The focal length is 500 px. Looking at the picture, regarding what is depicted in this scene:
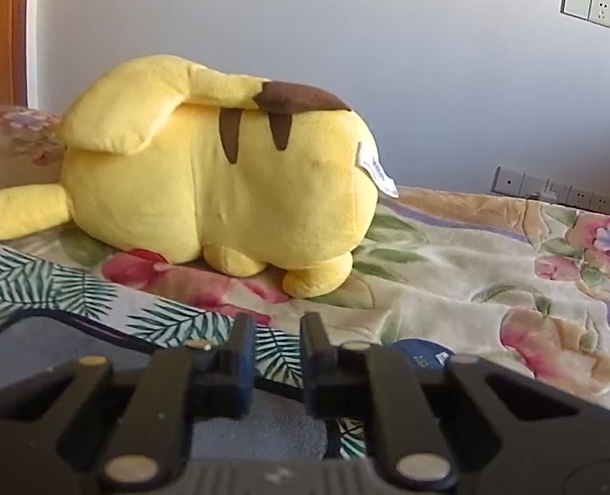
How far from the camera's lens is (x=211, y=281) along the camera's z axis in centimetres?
52.7

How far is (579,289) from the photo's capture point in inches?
23.63

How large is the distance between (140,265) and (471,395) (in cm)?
49.6

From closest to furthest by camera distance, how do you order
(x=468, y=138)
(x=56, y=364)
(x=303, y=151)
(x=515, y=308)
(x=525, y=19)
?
(x=56, y=364) < (x=303, y=151) < (x=515, y=308) < (x=525, y=19) < (x=468, y=138)

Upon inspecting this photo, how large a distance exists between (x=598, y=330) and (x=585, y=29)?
107.3 centimetres

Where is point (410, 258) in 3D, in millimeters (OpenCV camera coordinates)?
(135, 15, 626)

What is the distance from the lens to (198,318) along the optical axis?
0.448m

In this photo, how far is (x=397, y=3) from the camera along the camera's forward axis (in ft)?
4.215

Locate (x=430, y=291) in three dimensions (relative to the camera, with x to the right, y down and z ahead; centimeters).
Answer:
(15.0, 5.3, 58.1)

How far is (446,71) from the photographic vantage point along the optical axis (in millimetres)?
1345

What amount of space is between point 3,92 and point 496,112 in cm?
170.3

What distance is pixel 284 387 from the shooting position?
15.17 inches

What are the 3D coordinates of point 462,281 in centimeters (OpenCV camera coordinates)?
(19.8, 4.5, 60.4)

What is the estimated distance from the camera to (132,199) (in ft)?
1.684

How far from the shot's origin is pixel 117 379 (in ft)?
0.270

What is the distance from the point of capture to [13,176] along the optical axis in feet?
2.152

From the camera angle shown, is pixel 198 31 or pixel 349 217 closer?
pixel 349 217

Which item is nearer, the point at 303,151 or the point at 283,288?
the point at 303,151

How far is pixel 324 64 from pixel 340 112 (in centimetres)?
98.7

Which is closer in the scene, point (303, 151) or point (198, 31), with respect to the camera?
point (303, 151)

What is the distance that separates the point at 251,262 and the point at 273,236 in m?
0.049

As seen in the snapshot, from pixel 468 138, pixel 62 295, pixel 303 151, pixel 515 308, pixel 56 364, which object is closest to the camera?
pixel 56 364

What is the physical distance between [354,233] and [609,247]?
454 mm
